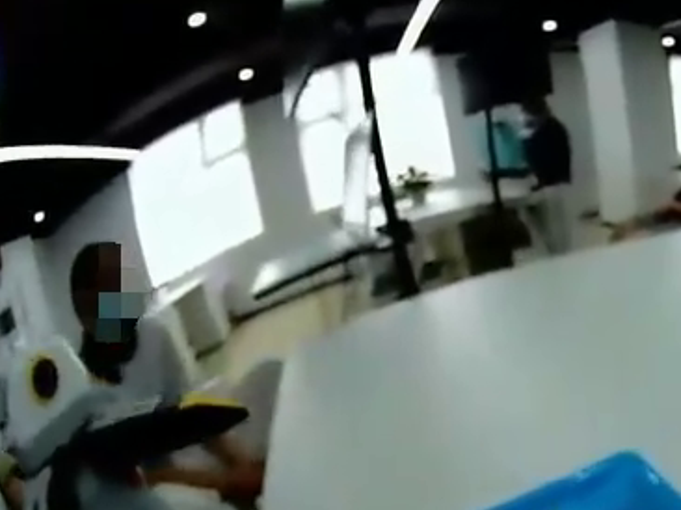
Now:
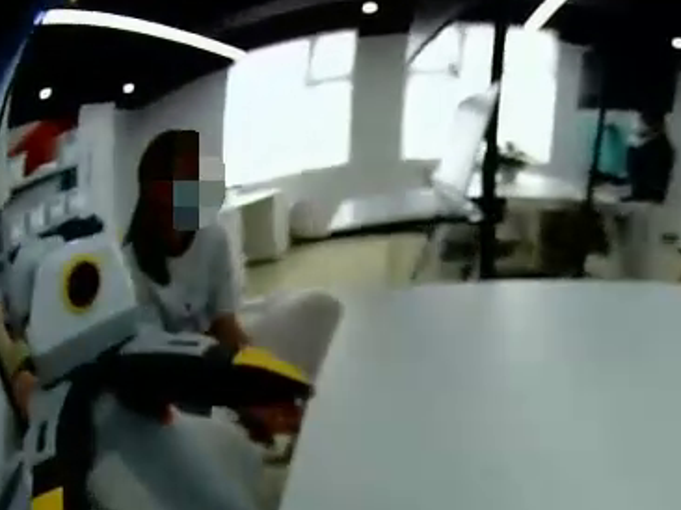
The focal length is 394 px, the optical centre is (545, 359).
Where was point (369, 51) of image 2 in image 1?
[255, 117]
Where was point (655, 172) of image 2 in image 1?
[555, 154]
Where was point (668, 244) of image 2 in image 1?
[589, 221]
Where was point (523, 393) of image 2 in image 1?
[459, 384]
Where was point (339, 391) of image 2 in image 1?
[296, 433]
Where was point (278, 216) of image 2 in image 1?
[212, 302]
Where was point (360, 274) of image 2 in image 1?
[297, 331]
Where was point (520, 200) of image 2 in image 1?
[433, 218]
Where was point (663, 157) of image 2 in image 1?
[558, 138]
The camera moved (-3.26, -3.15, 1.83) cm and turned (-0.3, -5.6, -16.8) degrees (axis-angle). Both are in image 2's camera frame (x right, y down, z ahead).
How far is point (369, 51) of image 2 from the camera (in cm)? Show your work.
Same point in image 1: (255, 117)
Lens distortion: too large to triangulate
Estimated depth ≈ 269.7 cm
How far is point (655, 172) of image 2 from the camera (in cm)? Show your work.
Same point in image 1: (555, 154)
Lens distortion: too large to triangulate
Estimated depth ≈ 209.5 cm
